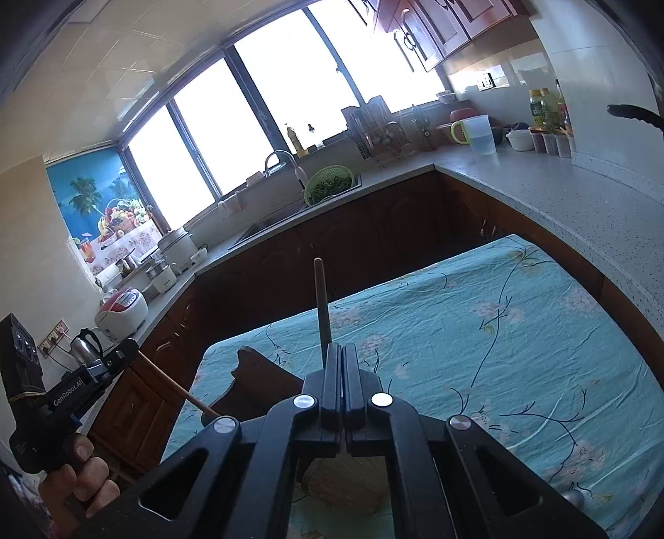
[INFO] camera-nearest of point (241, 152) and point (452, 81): point (452, 81)
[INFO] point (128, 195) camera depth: 1.6 metres
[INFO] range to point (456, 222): 1.0 metres
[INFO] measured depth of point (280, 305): 1.4 metres
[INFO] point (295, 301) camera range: 1.4 metres
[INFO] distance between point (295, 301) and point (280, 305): 0.1 metres
